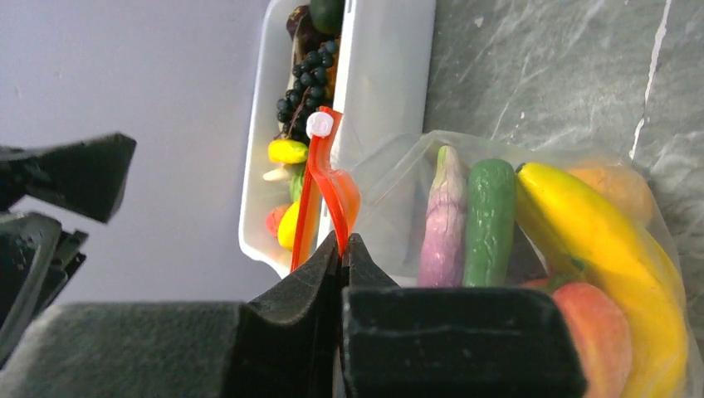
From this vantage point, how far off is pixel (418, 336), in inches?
1.3 in
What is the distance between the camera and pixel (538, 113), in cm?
34.0 cm
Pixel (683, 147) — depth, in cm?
24.8 cm
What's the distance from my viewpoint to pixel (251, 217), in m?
0.617 m
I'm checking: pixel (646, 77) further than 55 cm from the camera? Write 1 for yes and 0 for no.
0
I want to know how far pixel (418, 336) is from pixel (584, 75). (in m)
0.354 m
